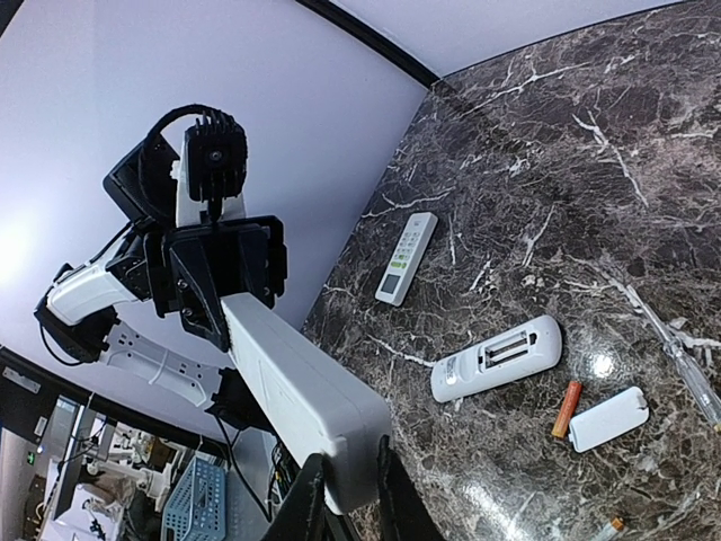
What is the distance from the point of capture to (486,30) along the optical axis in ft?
1.84

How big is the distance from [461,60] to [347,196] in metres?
0.38

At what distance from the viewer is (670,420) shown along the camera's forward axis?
17.3 centimetres

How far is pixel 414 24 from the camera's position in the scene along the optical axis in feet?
2.15

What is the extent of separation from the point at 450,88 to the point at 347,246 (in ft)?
1.26

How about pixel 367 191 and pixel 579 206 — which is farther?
pixel 367 191

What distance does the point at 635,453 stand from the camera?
183 millimetres

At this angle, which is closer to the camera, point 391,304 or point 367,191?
point 391,304

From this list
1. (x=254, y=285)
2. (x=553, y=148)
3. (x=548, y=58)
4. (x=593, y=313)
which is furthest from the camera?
(x=548, y=58)

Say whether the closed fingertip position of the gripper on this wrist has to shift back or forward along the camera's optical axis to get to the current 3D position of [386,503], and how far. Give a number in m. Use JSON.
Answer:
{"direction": "back", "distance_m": 0.025}

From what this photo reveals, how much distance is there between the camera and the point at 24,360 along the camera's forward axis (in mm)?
637

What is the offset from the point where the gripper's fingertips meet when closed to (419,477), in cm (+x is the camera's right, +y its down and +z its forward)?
(6.9, 15.1, 24.7)

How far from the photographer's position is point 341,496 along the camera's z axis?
0.233 feet

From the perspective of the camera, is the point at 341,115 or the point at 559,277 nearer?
the point at 559,277

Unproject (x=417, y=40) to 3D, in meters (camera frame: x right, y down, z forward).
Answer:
(0.142, -0.484, 0.703)

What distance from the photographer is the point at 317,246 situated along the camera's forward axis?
815mm

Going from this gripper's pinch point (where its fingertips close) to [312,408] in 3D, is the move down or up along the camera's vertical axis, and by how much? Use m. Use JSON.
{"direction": "up", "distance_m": 0.018}

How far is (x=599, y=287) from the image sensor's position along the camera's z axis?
26.7 centimetres

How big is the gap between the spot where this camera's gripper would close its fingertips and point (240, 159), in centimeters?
18.9

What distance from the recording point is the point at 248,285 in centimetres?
22.8

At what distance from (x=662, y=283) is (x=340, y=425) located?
0.27m

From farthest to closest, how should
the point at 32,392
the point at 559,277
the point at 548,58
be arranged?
the point at 32,392, the point at 548,58, the point at 559,277

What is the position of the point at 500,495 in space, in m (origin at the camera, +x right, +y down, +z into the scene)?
(0.120, 0.179, 0.257)

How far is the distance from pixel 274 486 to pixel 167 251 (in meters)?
0.51

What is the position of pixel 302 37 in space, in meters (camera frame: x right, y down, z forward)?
(-0.102, -0.501, 0.723)

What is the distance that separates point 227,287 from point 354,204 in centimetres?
61.1

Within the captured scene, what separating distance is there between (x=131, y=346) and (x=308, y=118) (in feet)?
1.82
